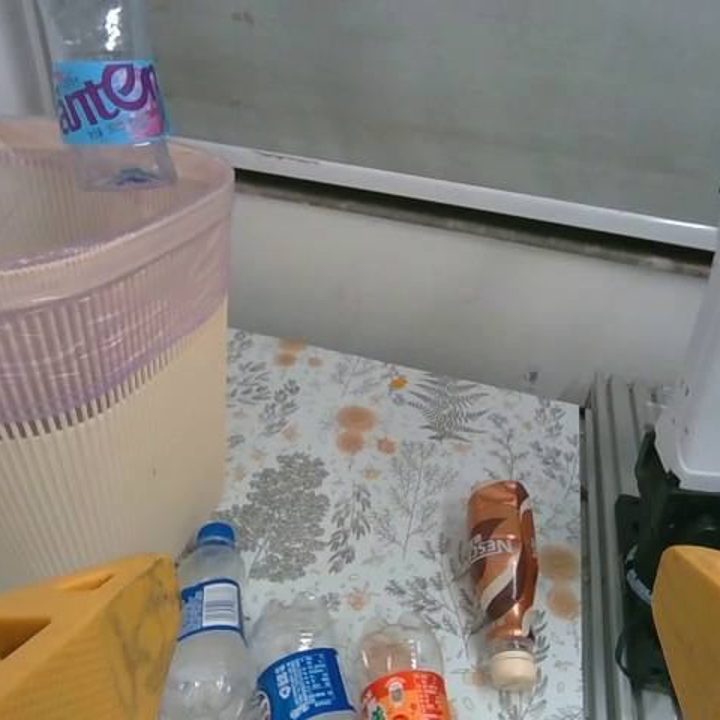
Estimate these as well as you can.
Q: width of the white cap at x=512, y=666 in cm?
A: 3.1 centimeters wide.
Q: what is distance of the white cap at x=512, y=666 to the camera
In cm, please.
A: Looks like 41.7 centimeters.
